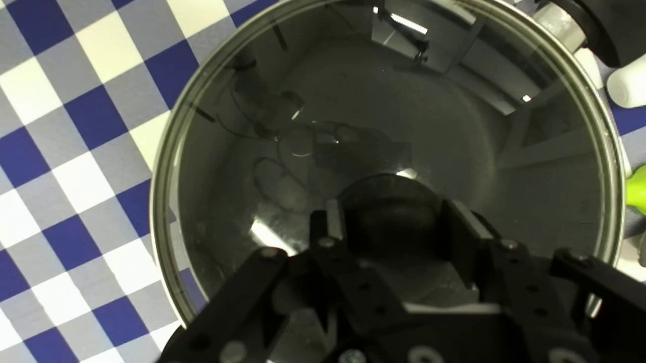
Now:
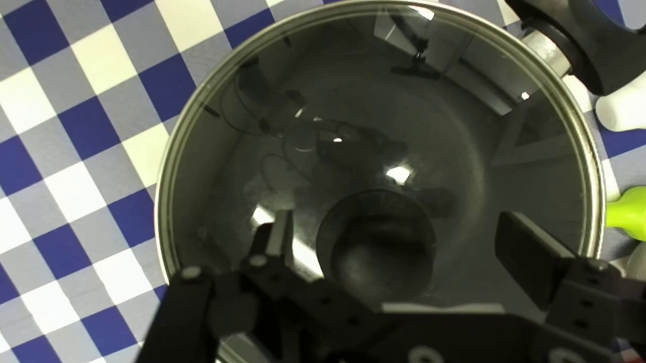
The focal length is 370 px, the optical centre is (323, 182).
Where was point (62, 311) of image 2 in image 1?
[73, 302]
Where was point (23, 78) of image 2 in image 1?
[28, 68]
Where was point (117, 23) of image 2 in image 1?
[122, 10]
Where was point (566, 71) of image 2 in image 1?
[580, 45]
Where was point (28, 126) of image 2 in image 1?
[34, 117]
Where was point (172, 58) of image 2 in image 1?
[179, 44]
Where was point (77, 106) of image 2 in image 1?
[83, 95]
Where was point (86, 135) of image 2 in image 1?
[93, 124]
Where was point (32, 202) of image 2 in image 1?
[40, 194]
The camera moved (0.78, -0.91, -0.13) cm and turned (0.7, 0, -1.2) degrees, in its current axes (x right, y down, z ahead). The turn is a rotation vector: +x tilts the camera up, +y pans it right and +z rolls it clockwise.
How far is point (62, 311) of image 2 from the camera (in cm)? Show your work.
Match in image 1: (73, 302)
Lens distortion: small
Without the rotation = (73, 302) rotated by (-0.7, 0, 1.2) degrees = (69, 302)
Parallax in y = 302 - 311 = -9 px, too small to triangulate
Depth by eye: about 35.5 cm
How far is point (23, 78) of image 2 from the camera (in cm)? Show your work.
Match in image 1: (28, 68)
Lens distortion: small
Without the rotation = (28, 68) rotated by (-0.7, 0, 1.2) degrees = (32, 67)
Parallax in y = 67 - 78 = -11 px
Pixels from centre = 67 - 182 = -115 px
Depth = (focal length * move down - pixels from centre * move ahead) / parallax = (370 * (-0.91) - (-115) * (-0.13)) / (-11) = (-336.7 - 14.95) / (-11) = -351.65 / (-11) = 32.0 cm
